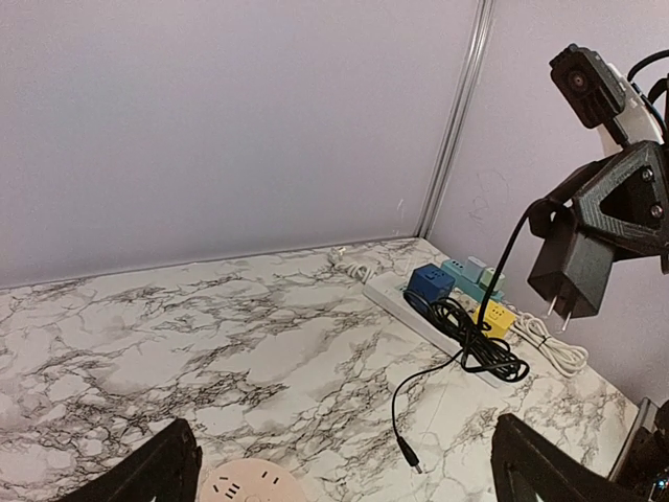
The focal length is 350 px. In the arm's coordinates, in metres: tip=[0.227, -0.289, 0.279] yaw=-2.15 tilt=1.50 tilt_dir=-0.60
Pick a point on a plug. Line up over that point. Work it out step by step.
Plug: pixel (574, 271)
Going straight down, the gripper lands: below the picture
Offset right in the picture ≈ 0.099 m
Offset up in the picture ≈ 0.061 m
Picture right, in the arm's axes = (cos(yaw), sin(yaw)) = (cos(-2.15), sin(-2.15)) = (-0.547, -0.837)
Picture up, in the arm's axes = (-sin(yaw), cos(yaw)) = (0.837, -0.547)
Move = offset right * picture right + offset up * picture up = 0.099 * (-0.547, -0.837) + 0.061 * (0.837, -0.547) = (-0.003, -0.116) m
Target = tip + move = (0.227, -0.289) + (-0.003, -0.116) = (0.224, -0.405) m
Distance to move = sqrt((-0.003)^2 + (-0.116)^2) = 0.116 m
Lined up before moving (within 0.02 m)? 0.116 >= 0.02, so no
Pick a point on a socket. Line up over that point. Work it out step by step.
Socket: pixel (250, 486)
Going straight down, the gripper lands: below the picture
Offset right in the picture ≈ -0.037 m
Offset up in the picture ≈ 0.084 m
Picture right, in the arm's axes = (cos(yaw), sin(yaw)) = (cos(-2.15), sin(-2.15)) = (-0.547, -0.837)
Picture up, in the arm's axes = (-sin(yaw), cos(yaw)) = (0.837, -0.547)
Move = offset right * picture right + offset up * picture up = -0.037 * (-0.547, -0.837) + 0.084 * (0.837, -0.547) = (0.091, -0.015) m
Target = tip + move = (0.227, -0.289) + (0.091, -0.015) = (0.318, -0.304) m
Distance to move = sqrt(0.091^2 + (-0.015)^2) = 0.092 m
Lined up before moving (within 0.02 m)? 0.092 >= 0.02, so no
